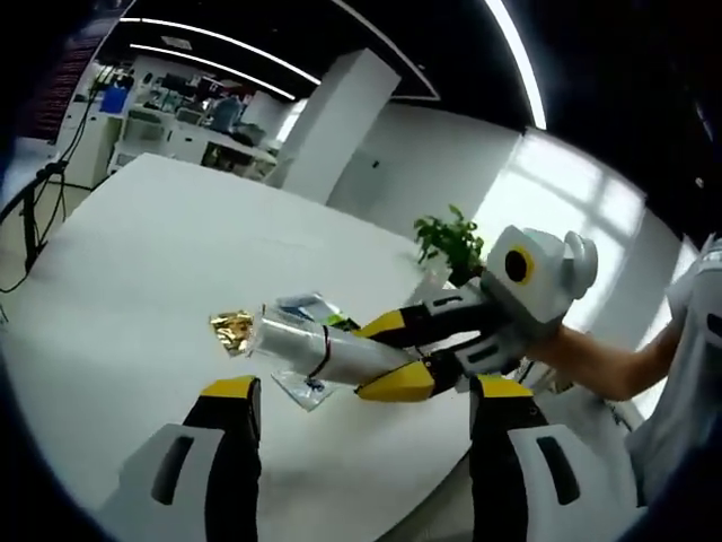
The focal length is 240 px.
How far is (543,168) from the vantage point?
1923 mm

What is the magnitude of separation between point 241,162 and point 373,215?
202.8 centimetres

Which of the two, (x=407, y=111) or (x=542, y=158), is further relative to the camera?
(x=407, y=111)

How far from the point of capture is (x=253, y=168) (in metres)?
2.757

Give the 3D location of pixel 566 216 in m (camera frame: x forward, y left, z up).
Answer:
(1.763, -2.068, 0.565)

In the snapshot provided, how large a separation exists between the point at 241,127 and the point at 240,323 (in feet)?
11.703

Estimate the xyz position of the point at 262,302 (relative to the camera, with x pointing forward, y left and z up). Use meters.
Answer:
(0.341, 0.159, -0.047)

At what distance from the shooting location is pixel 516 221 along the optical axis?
2134 mm

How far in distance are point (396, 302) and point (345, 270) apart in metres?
0.157

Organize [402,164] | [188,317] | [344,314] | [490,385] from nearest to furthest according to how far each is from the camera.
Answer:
[490,385] < [188,317] < [344,314] < [402,164]

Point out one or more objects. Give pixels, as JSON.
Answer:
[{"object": "bare forearm", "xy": [604, 364]}]

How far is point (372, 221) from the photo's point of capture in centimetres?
329.8

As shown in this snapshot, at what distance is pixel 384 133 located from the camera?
3.340m

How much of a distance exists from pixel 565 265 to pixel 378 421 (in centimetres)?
26.2

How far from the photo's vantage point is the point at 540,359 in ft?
0.546

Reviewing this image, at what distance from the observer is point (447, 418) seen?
311 mm

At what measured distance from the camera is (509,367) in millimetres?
138

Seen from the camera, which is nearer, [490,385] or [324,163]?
[490,385]
